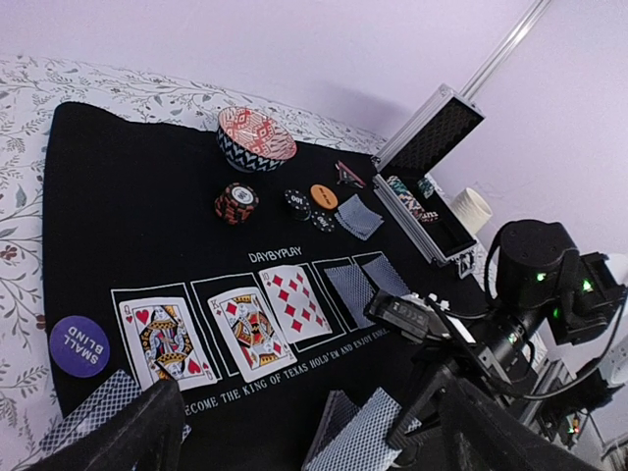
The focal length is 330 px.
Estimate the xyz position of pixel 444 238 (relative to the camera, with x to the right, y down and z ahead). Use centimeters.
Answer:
(26.9, 1.5, 64.2)

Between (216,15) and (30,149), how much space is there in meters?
0.371

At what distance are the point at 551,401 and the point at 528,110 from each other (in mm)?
712

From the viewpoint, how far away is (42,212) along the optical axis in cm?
23.4

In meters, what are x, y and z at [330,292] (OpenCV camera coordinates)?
(0.022, 0.072, 0.386)

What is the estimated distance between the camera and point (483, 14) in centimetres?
64.8

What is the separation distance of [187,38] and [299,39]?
0.213 metres

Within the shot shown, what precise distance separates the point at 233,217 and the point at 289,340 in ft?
0.484

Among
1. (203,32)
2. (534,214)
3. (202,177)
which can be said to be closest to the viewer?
(202,177)

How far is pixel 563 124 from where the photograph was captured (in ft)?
2.148

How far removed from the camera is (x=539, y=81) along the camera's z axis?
695 mm

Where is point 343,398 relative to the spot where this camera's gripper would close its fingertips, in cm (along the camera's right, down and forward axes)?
(3.0, 10.5, 19.2)

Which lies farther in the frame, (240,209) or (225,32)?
(225,32)

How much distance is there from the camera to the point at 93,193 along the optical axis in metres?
0.286

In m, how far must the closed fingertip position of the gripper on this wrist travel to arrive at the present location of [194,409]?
0.177

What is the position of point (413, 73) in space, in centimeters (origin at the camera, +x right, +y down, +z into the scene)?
(25.5, -39.6, 74.7)

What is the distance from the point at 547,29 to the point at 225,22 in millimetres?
844

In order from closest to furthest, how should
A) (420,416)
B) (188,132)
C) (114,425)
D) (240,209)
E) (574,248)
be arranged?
1. (114,425)
2. (574,248)
3. (420,416)
4. (240,209)
5. (188,132)

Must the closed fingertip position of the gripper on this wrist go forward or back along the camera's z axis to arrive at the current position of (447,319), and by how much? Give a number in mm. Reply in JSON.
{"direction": "forward", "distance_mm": 143}

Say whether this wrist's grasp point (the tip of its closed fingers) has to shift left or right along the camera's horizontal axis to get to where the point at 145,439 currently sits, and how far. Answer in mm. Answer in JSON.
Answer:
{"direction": "left", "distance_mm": 44}

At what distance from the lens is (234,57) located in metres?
0.553

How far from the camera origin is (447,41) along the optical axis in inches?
27.38

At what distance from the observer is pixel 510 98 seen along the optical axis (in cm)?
76.7

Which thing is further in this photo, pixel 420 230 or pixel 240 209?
pixel 420 230

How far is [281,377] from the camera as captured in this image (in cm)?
27.9

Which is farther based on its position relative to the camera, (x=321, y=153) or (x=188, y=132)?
(x=321, y=153)

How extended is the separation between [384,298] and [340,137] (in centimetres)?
53.4
